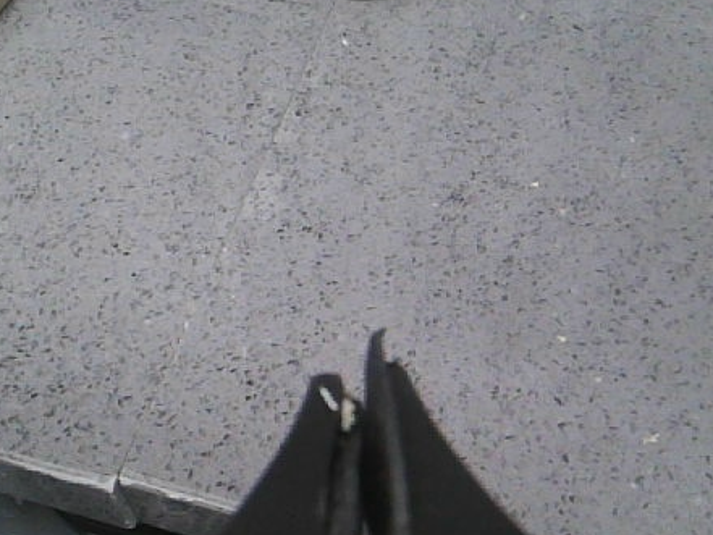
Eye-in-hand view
Q1. Depth check: is pixel <540, 338> in front of pixel <476, 36> from the camera's point of view? Reply YES or NO.
A1. YES

Q2. Pixel <348, 509> and pixel <424, 236>: which is further from the camera? Answer in a sentence.
A2. Pixel <424, 236>, it's more distant.

Q3. For the log: distance between pixel <416, 18> and pixel <608, 4>? A rough figure will do. Tell me briefly.
A3. Close to 10 centimetres.

Q4. Give me the depth of pixel <608, 4>. A rough figure will do. Answer in a sentence.
A4. That's 41 centimetres.

Q5. depth check: pixel <416, 18> vs pixel <170, 337>, which is farther
Answer in a sentence.
A5. My answer is pixel <416, 18>.

